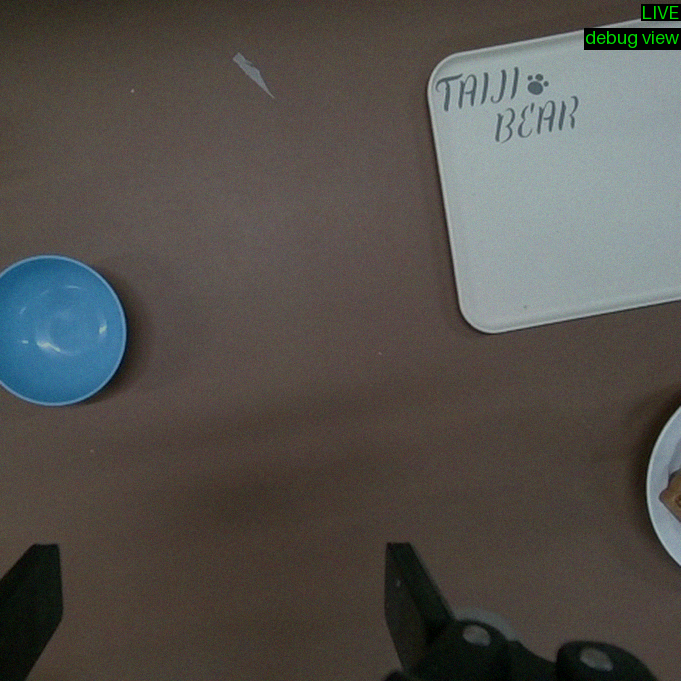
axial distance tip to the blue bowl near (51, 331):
365 mm.
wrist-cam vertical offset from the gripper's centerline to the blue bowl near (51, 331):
Up: 45 mm.
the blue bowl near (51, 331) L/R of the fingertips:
Left.
